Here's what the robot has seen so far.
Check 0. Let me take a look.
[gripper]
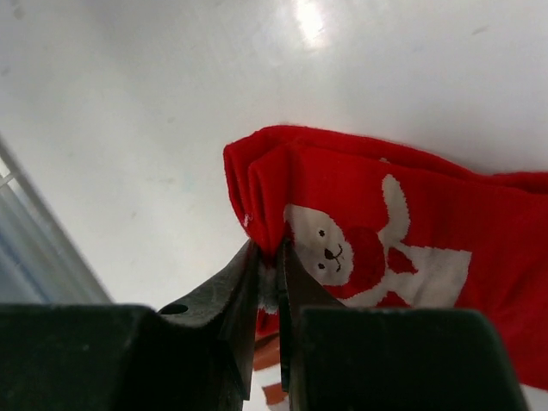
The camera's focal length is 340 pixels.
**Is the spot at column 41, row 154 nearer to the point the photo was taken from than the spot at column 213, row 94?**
Nope.

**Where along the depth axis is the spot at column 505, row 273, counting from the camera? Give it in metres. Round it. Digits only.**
0.11

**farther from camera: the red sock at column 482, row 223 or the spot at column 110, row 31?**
spot at column 110, row 31

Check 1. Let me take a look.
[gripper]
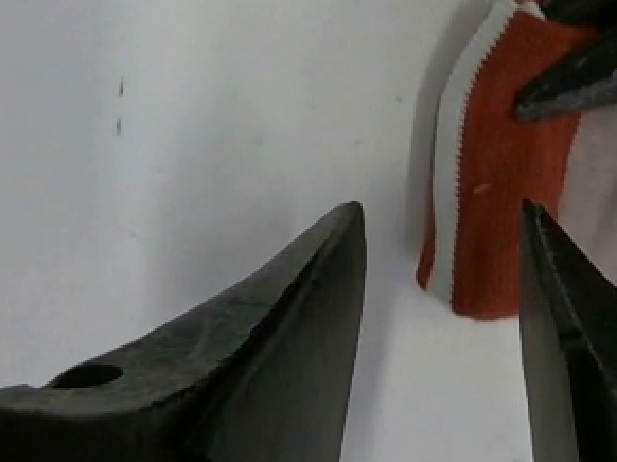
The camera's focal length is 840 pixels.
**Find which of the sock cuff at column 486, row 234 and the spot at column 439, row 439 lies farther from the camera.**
spot at column 439, row 439

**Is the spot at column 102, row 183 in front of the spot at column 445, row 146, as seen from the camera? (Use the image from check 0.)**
Nope.

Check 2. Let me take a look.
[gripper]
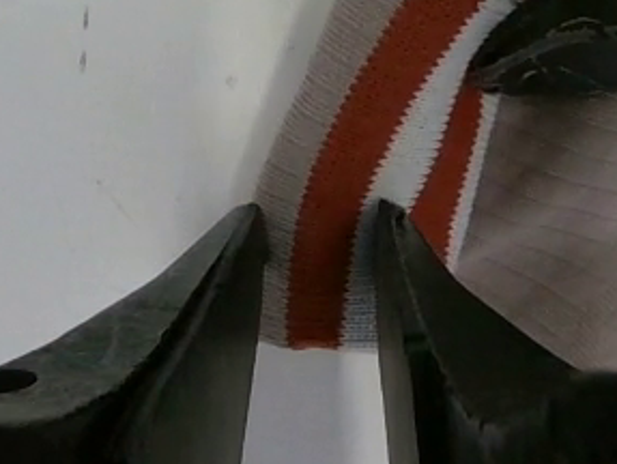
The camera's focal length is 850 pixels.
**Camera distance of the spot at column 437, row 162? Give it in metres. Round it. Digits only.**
0.15

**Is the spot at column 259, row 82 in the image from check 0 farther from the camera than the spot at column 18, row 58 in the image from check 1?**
Nope.

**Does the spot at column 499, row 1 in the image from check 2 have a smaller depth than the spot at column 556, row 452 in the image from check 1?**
Nope.

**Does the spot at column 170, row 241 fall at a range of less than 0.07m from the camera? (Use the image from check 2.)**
Nope.

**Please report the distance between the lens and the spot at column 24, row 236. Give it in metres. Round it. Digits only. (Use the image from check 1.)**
0.18

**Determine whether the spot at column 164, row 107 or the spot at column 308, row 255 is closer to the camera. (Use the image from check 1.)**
spot at column 308, row 255

